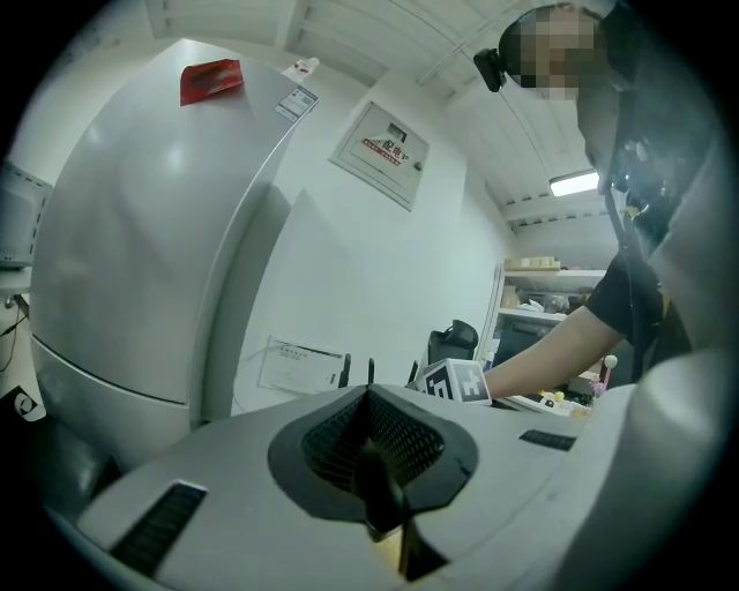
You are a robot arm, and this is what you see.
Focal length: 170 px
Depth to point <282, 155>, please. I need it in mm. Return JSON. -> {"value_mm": 486}
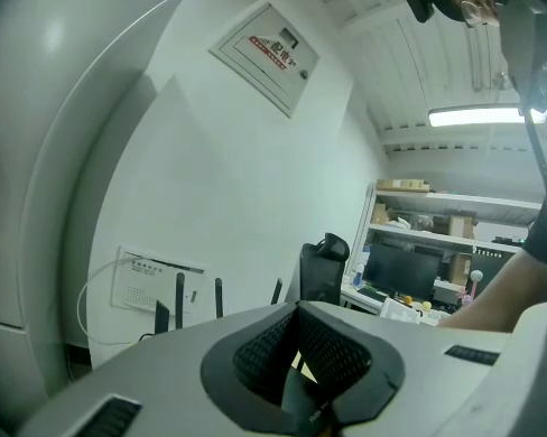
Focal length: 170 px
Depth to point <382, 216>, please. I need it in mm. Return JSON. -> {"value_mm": 1669}
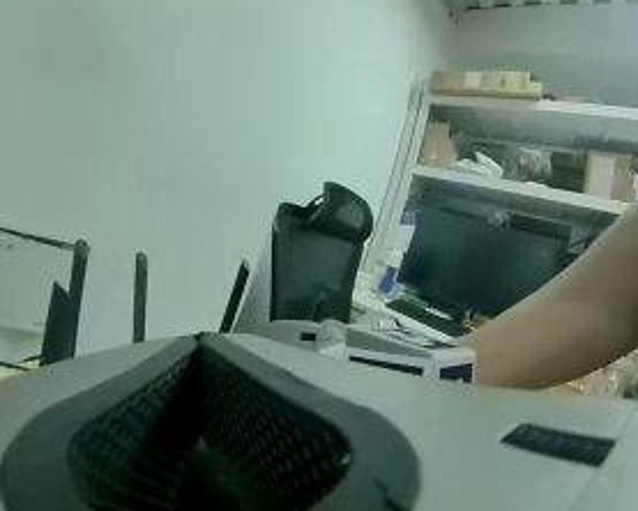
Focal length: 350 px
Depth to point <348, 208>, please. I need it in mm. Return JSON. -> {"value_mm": 1234}
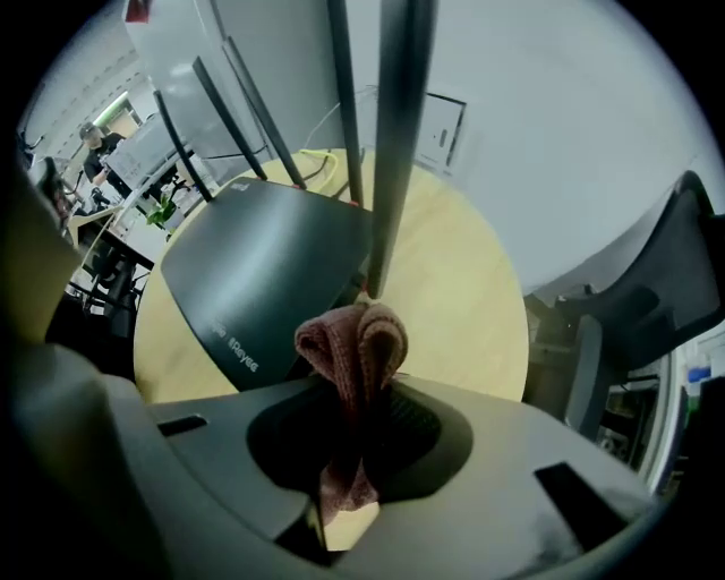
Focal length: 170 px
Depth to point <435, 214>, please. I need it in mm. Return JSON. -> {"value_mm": 192}
